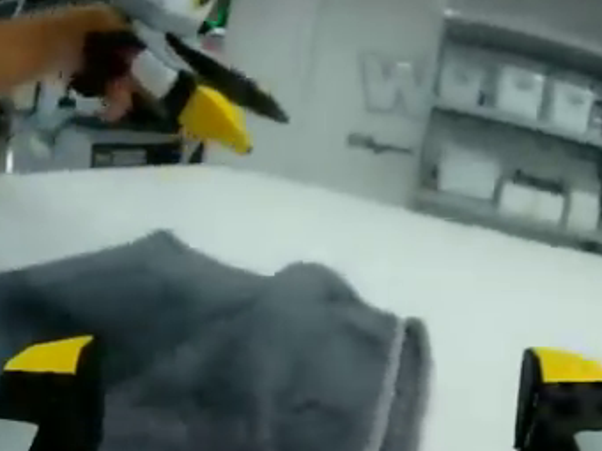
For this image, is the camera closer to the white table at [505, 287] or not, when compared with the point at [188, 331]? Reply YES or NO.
NO

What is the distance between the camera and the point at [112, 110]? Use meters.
0.277 m

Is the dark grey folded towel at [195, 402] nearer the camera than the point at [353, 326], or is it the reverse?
the dark grey folded towel at [195, 402]

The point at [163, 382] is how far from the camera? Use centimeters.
22.8 cm

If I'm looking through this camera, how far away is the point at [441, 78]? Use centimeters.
208.3 cm

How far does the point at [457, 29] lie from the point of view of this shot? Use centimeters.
207.7 cm

